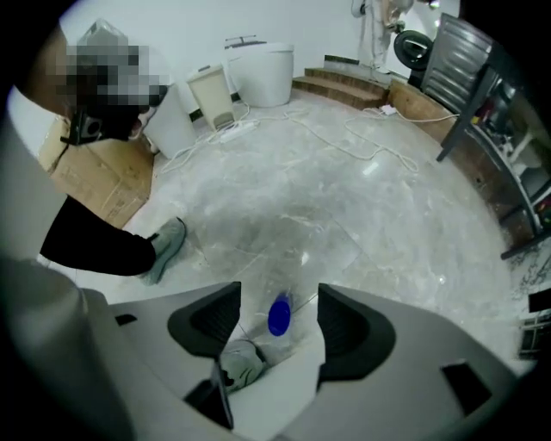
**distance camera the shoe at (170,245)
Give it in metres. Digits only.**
0.351

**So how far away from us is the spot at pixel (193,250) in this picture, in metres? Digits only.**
0.400

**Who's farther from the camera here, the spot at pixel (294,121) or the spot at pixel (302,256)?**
spot at pixel (294,121)

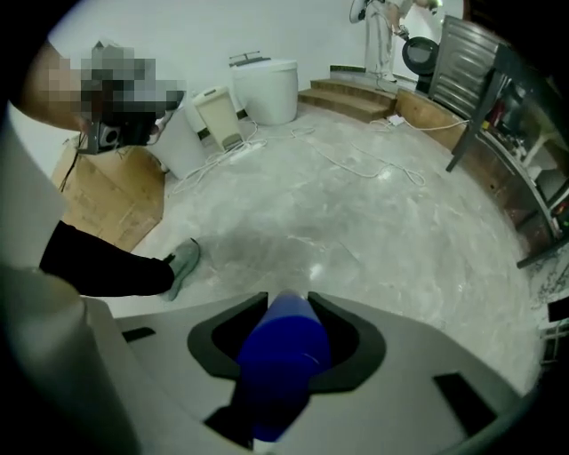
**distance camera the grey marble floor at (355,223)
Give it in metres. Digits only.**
0.450

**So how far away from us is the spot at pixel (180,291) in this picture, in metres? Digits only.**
0.416

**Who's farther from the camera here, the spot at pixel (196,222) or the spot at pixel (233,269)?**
spot at pixel (196,222)

